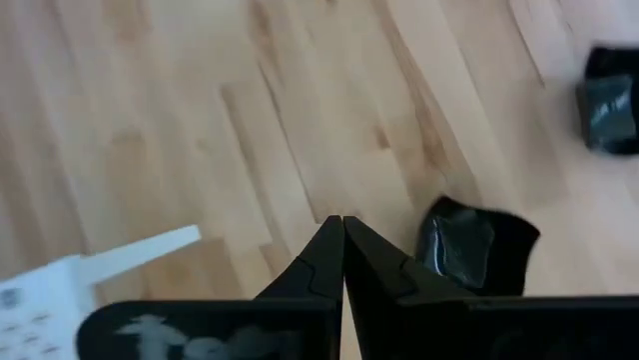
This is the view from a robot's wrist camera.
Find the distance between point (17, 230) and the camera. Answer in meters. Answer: 0.327 meters
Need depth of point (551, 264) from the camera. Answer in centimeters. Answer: 28.0 centimeters
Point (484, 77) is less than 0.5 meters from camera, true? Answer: yes
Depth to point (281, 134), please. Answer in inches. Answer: 12.0 inches
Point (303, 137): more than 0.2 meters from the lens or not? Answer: yes
